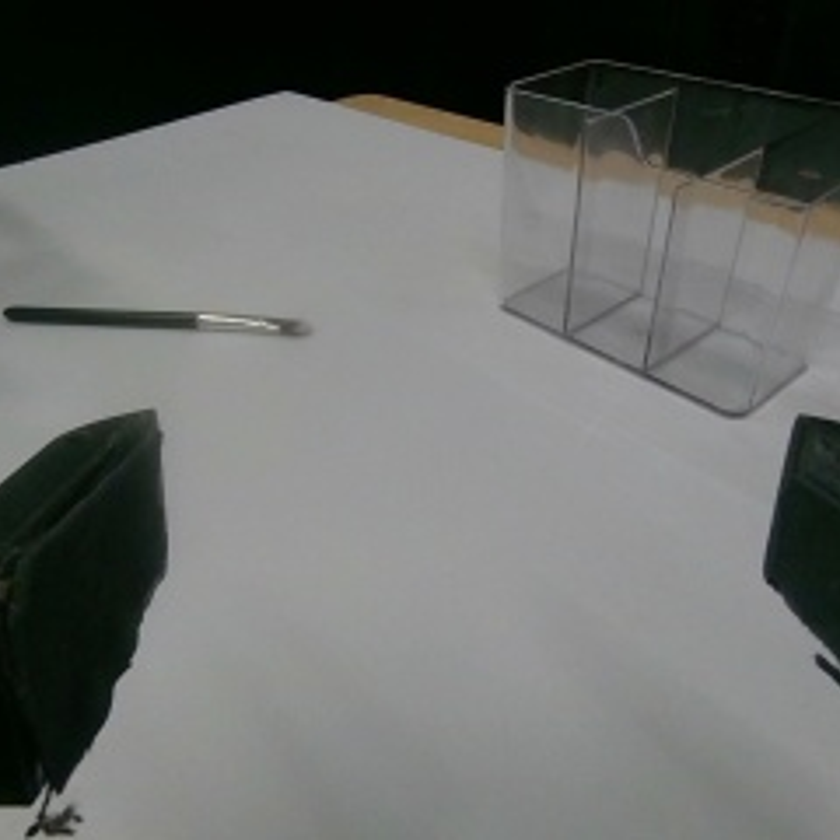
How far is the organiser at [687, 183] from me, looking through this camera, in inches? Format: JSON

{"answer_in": 10.1}

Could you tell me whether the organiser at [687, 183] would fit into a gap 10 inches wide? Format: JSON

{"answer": true}

